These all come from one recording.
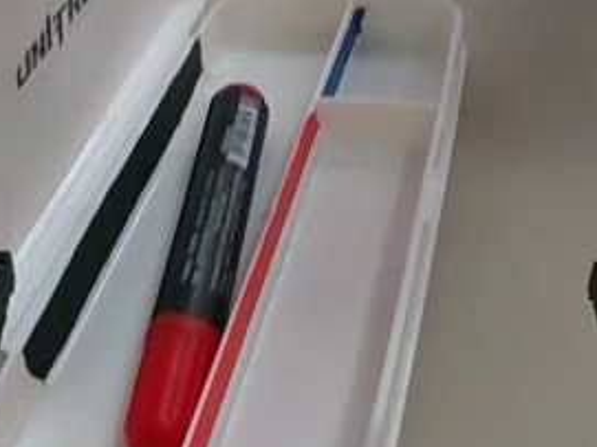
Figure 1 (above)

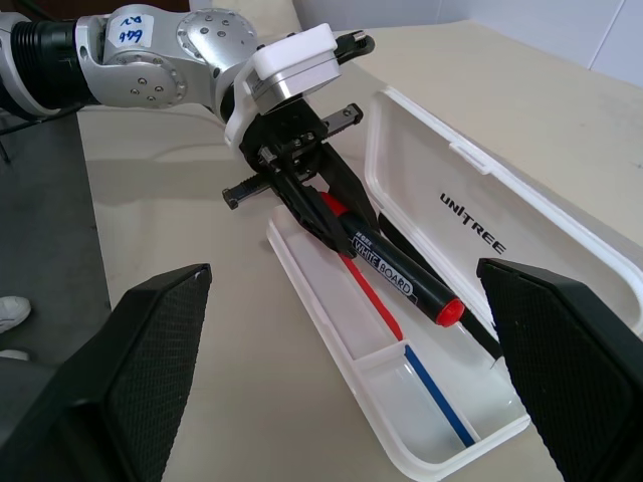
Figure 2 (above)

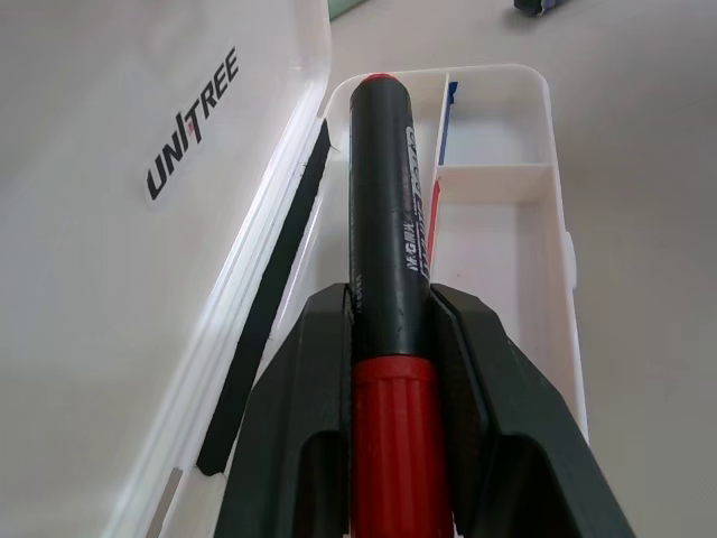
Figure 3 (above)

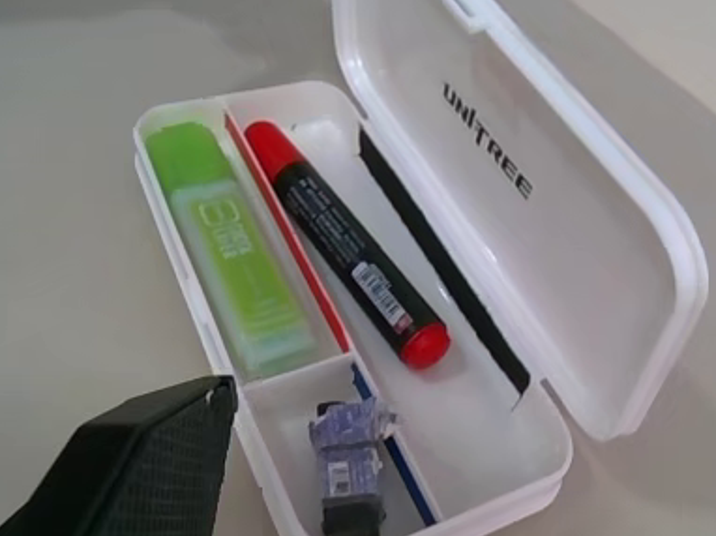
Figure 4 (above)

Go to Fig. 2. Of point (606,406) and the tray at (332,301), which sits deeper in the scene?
The tray at (332,301)
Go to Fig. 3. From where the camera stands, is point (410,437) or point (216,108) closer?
Point (410,437)
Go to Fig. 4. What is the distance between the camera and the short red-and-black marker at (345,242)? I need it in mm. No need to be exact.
253 mm
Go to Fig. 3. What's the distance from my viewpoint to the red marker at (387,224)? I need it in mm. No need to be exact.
101 mm
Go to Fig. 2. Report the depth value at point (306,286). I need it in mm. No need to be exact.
267 mm
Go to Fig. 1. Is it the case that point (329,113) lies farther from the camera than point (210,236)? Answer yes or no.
Yes
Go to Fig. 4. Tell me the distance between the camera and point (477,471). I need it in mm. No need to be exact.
215 mm
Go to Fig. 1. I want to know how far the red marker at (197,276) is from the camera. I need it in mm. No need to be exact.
215 mm
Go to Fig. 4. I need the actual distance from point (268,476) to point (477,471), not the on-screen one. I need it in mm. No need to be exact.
62 mm
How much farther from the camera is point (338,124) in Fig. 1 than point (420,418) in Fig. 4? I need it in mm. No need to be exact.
36 mm
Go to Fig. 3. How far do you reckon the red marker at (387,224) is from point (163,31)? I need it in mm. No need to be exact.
65 mm
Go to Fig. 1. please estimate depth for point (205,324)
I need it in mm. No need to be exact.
208 mm
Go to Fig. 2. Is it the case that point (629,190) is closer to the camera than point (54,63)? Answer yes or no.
No
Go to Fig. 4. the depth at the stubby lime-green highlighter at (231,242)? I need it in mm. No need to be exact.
255 mm
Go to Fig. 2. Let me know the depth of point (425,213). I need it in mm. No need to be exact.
295 mm
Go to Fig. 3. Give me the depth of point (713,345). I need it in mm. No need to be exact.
122 mm
